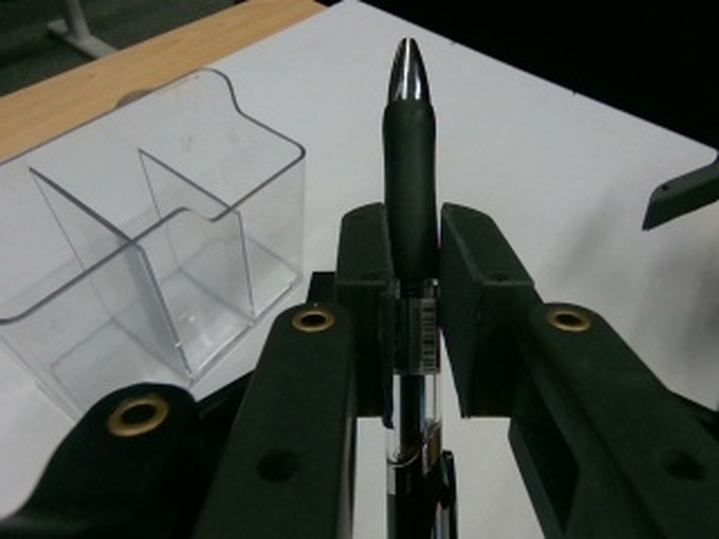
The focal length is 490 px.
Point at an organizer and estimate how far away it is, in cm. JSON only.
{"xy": [122, 239], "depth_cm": 15.8}
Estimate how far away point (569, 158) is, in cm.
37.3
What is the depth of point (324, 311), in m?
0.076
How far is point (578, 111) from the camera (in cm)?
41.4
